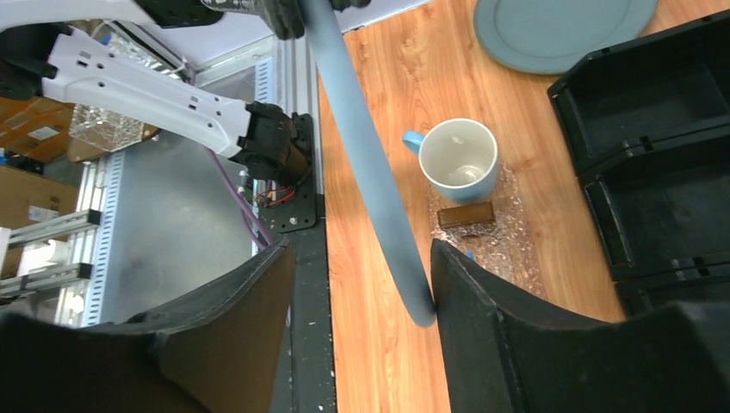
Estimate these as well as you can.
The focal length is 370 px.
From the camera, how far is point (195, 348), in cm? 6.4 cm
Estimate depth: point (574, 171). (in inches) 16.6 in
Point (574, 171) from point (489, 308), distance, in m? 0.410 m
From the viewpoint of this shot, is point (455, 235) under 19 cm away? no
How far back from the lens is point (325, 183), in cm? 57.8 cm
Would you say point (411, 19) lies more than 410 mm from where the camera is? yes
